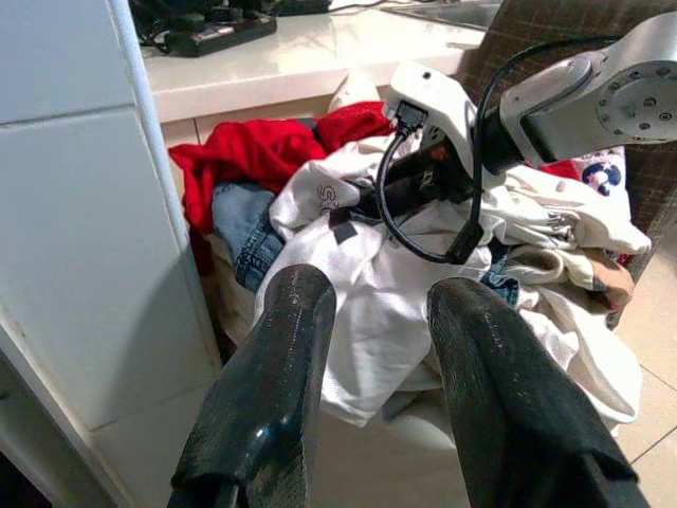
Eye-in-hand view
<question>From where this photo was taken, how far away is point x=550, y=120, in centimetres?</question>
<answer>26.1cm</answer>
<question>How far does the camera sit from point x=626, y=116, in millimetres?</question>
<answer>238mm</answer>
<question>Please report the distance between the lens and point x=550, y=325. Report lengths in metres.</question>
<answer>0.329m</answer>
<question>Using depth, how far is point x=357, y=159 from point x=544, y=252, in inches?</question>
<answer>6.7in</answer>
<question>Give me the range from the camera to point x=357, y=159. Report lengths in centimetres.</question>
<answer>36.4cm</answer>
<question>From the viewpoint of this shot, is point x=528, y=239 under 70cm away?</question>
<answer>yes</answer>
